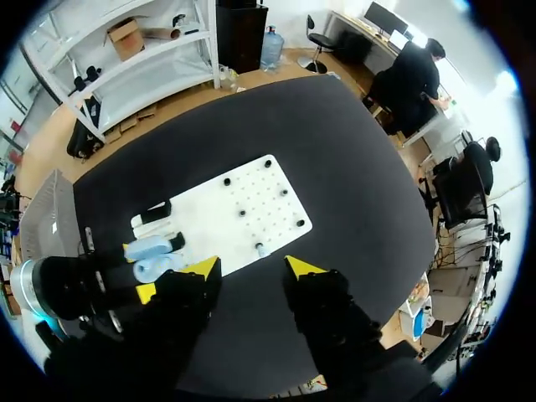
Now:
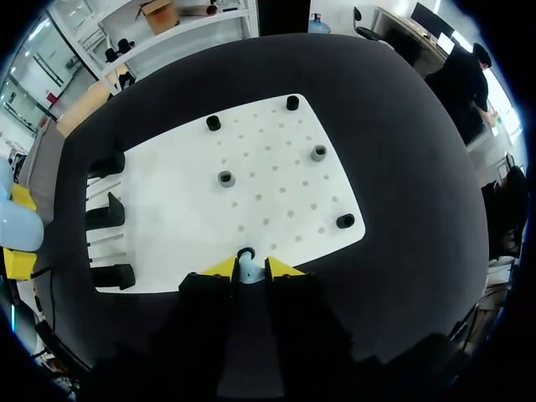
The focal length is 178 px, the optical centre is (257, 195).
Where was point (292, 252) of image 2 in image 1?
[278, 241]
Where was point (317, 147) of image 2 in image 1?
[283, 190]
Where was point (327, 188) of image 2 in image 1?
[290, 209]
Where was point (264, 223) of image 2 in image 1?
[263, 230]
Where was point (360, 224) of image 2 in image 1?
[309, 223]
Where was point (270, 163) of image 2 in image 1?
[261, 201]
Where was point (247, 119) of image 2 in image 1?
[244, 176]
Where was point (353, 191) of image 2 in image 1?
[303, 207]
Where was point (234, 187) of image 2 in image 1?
[245, 216]
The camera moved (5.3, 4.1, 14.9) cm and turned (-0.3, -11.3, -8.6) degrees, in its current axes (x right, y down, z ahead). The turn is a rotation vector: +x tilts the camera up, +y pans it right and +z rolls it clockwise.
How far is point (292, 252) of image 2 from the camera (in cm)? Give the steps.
Same point in image 1: (278, 241)
Lens distortion: small
Without the rotation = (278, 241) rotated by (0.3, 11.3, 8.6) degrees = (307, 247)
Disparity in x = 307 - 292 = 15 px
Pixels from centre = 307 - 257 = 50 px
Depth = (focal length * move right - pixels from centre * move ahead) / disparity = (178 * 5.3 - 50 * 14.9) / 15 = (943.4 - 745) / 15 = 198.4 / 15 = 13.2 cm
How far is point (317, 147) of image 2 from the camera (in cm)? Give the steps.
Same point in image 1: (283, 190)
Lens distortion: small
Without the rotation = (283, 190) rotated by (0.3, 11.3, 8.6) degrees = (321, 196)
Disparity in y = 196 - 147 = 49 px
Pixels from centre = 196 - 195 = 1 px
Depth = (focal length * move down - pixels from centre * move ahead) / disparity = (178 * 4.1 - 1 * 14.9) / 49 = (729.8 - 14.9) / 49 = 714.9 / 49 = 14.6 cm
